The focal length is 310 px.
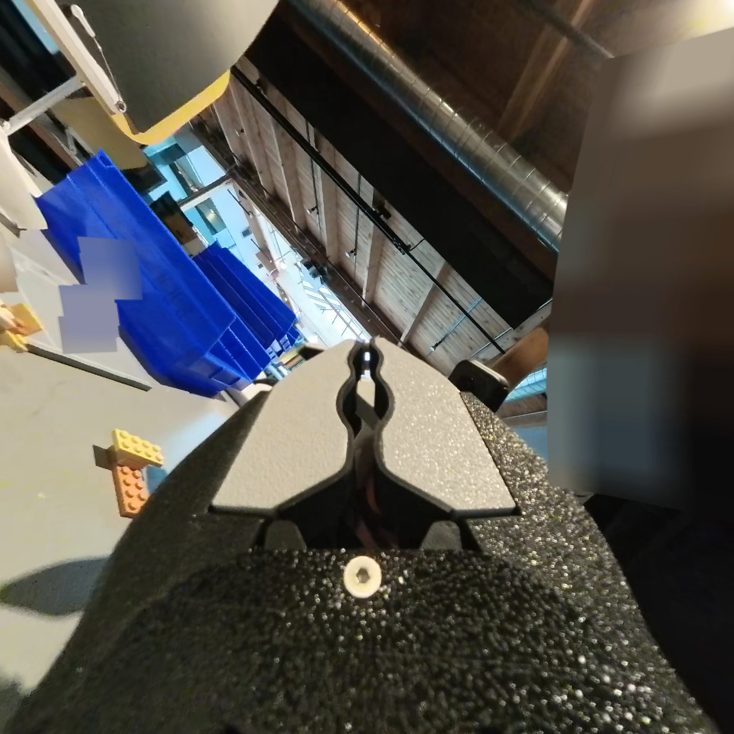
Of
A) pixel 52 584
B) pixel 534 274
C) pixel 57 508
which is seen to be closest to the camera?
pixel 52 584

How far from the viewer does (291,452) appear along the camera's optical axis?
0.07 meters

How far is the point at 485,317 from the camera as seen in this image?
4.18 meters

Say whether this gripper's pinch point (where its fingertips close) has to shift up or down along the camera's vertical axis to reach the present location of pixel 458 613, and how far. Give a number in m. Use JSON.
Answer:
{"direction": "down", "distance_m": 0.047}

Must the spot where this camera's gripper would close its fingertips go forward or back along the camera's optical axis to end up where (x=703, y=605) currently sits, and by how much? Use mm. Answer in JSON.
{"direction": "forward", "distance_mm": 34}

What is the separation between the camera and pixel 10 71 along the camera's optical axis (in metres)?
1.55

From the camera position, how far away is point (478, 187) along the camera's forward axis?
7.863 feet

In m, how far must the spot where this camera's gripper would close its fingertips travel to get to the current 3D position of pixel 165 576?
0.11

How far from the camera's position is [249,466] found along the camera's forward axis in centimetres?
7.1

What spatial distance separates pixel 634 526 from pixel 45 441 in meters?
0.38

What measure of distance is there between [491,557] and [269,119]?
6.53 metres

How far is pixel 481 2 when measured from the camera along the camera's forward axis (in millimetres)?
2084

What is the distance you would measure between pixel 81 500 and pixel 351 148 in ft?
10.00

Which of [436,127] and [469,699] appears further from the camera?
[436,127]

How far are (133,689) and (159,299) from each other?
393 mm

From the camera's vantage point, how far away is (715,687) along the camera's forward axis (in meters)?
0.15

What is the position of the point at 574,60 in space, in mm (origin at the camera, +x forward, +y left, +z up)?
(1787, -1204, 1776)

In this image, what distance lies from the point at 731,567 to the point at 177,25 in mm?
855

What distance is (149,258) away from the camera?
0.36 metres

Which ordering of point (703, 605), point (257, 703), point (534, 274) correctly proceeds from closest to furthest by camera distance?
1. point (257, 703)
2. point (703, 605)
3. point (534, 274)

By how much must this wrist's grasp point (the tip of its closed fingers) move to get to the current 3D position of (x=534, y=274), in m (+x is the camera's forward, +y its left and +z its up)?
(2.233, -1.291, 0.702)

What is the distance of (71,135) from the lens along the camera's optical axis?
1425 mm

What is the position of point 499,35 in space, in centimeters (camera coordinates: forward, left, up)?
(210.9, -91.0, 226.9)

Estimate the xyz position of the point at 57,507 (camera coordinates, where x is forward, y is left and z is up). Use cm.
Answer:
(13.0, 13.1, -5.9)

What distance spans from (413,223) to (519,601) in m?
2.82

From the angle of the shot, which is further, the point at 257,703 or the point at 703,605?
the point at 703,605

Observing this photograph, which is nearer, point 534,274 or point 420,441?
point 420,441
